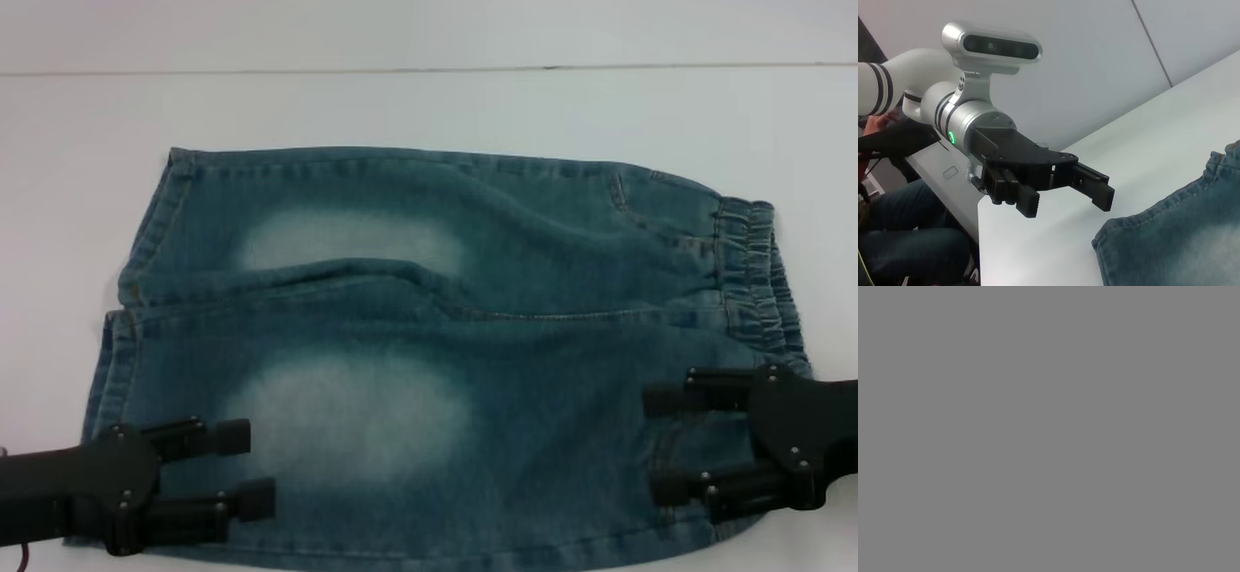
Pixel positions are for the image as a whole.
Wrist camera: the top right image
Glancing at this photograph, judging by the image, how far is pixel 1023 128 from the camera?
0.876 meters

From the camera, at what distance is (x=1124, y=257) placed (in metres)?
0.493

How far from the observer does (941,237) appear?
1519 millimetres

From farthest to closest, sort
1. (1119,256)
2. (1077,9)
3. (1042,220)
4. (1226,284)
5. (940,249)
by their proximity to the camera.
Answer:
1. (940,249)
2. (1077,9)
3. (1042,220)
4. (1119,256)
5. (1226,284)

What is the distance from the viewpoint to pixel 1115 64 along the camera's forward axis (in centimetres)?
86.9

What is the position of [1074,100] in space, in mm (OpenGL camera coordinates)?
(45, 74, -876)

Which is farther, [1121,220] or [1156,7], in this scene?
[1156,7]

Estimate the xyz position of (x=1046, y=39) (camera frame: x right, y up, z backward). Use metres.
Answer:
(-0.004, 0.171, -0.835)

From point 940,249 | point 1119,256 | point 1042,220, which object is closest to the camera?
point 1119,256

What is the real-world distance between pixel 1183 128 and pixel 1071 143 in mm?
250

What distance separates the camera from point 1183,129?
0.697m

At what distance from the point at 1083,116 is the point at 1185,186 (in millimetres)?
369

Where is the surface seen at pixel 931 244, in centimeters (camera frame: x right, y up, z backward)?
(-33.5, -29.3, -149.5)

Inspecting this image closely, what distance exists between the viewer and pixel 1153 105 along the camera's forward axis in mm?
846

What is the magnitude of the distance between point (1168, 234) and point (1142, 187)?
0.405ft

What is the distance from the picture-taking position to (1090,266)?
20.36 inches

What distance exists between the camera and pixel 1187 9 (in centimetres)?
85.9

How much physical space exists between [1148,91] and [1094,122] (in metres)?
0.112

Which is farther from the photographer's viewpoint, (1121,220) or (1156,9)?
(1156,9)

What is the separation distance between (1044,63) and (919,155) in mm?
897

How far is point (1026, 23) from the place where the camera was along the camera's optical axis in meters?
0.821

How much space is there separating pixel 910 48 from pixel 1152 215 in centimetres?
47.7

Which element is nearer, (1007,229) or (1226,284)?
(1226,284)
